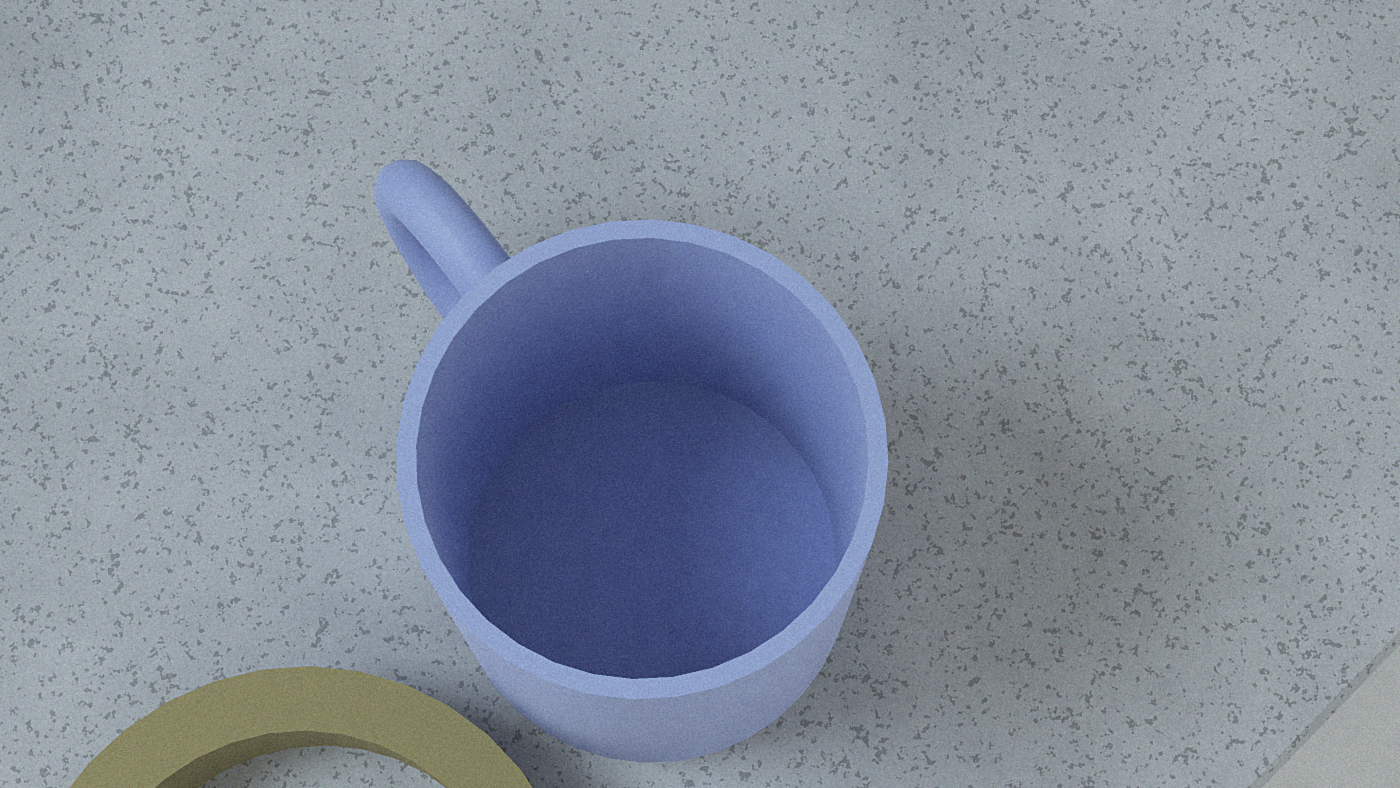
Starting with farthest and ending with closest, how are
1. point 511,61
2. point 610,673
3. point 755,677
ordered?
point 511,61
point 610,673
point 755,677

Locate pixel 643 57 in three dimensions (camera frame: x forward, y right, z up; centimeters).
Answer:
(48.5, -1.1, 6.7)

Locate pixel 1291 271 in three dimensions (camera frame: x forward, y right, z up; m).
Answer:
(0.474, 0.115, 0.024)

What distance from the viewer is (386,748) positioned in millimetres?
428

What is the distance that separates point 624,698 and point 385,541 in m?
0.11

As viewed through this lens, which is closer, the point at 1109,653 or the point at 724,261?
the point at 724,261

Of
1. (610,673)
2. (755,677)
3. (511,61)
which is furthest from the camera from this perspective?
(511,61)

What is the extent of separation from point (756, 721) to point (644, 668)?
28 mm

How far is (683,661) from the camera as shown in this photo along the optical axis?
0.45 meters

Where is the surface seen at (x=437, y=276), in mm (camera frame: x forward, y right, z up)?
(438, -47, 21)

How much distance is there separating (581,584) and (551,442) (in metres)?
0.03

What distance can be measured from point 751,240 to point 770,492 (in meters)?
0.05

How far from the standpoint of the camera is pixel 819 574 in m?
0.46

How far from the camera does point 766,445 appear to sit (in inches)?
18.15

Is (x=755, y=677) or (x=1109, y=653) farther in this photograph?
(x=1109, y=653)

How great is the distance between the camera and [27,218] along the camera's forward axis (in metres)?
0.48

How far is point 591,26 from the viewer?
487mm

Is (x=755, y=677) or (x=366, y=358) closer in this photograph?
(x=755, y=677)

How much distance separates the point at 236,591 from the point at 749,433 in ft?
0.33

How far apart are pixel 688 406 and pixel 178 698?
109 mm

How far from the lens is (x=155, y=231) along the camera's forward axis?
476mm

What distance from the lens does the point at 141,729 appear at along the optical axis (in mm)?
427

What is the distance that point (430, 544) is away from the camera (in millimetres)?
367
